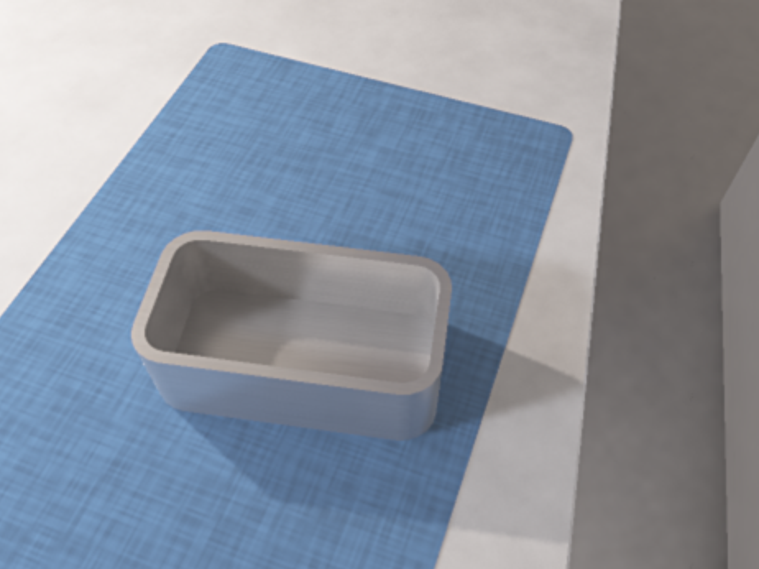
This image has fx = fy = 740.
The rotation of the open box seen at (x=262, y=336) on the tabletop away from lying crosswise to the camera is 9°.
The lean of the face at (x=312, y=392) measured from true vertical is 0°.
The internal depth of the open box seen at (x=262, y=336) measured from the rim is 52 millimetres.
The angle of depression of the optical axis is 54°.
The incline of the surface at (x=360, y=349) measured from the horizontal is 0°.
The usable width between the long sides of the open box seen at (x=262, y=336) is 80 millimetres.
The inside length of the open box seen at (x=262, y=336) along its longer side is 161 millimetres.
